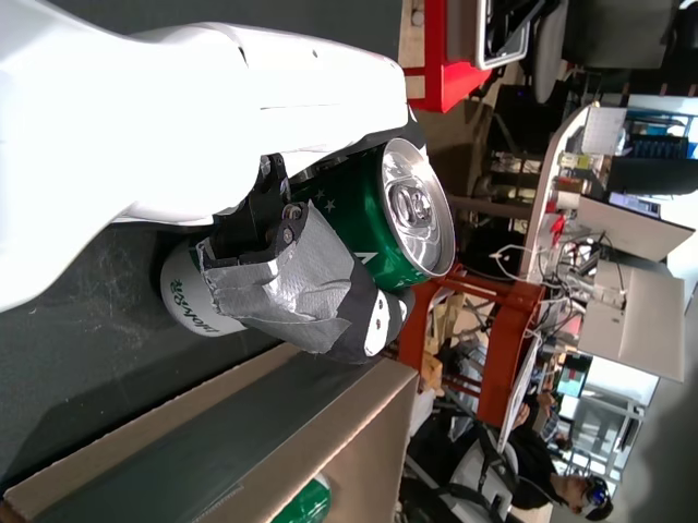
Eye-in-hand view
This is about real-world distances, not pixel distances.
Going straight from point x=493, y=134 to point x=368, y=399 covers 2.98 m.
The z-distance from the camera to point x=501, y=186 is 3.19 m.
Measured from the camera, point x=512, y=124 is 2.77 m away.
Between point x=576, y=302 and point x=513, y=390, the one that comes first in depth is point x=513, y=390.
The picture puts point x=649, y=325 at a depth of 1.47 m.
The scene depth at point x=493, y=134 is 2.94 m.
